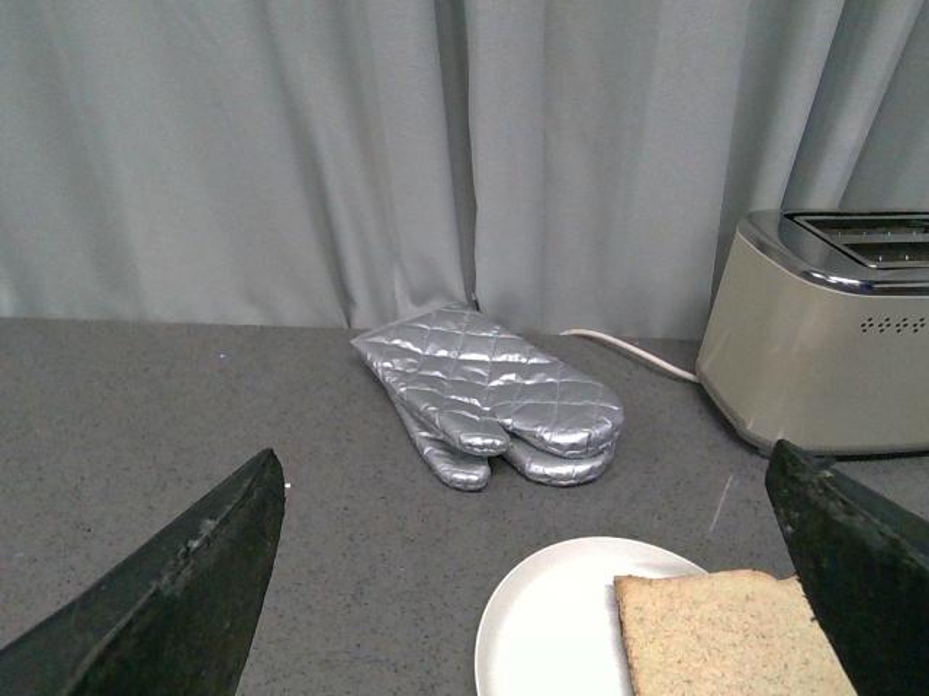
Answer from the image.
(1) Would the horizontal pixel coordinate of the centre be larger than that of the bread seen at (726, 638)?
Solution: No.
(2) Gripper's leading side when heading for the bread seen at (726, 638), camera view: right or left?
Solution: Right.
